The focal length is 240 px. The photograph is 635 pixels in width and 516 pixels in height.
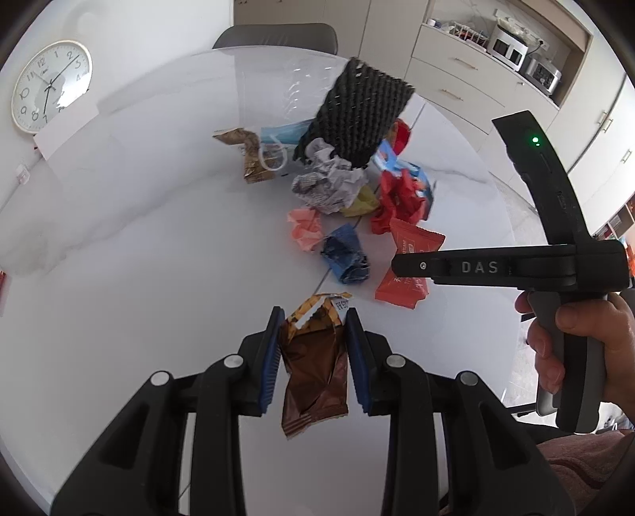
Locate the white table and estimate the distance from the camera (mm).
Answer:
[139,258], 197 mm

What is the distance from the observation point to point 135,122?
316 millimetres

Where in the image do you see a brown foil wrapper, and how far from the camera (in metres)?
(313, 369), 0.097 metres

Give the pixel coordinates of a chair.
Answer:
(277,33)

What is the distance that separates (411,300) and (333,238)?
7.8 cm

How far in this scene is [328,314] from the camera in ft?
0.36

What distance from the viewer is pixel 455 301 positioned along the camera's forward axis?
21.1cm

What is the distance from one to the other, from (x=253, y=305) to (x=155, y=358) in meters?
0.10

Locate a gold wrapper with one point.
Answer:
(254,158)

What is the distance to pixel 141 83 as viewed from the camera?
0.43m

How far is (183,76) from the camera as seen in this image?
427 millimetres

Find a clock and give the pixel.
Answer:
(49, 85)

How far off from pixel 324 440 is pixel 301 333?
0.362 feet

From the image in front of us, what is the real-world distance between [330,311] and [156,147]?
34.5 centimetres

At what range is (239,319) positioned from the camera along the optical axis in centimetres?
18.4

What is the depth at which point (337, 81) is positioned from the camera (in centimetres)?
15.8

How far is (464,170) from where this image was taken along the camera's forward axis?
0.32m

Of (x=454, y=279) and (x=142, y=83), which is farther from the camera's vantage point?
(x=142, y=83)

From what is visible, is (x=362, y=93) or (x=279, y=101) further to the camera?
(x=279, y=101)

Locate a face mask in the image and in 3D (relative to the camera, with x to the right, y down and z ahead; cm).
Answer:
(286, 132), at (-2.4, -11.7, 20.6)

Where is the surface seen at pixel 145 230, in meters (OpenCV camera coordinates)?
(-0.174, -0.029, 0.212)

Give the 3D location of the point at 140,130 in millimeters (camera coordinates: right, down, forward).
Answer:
(-295, -220, 301)

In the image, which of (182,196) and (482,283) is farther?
(182,196)
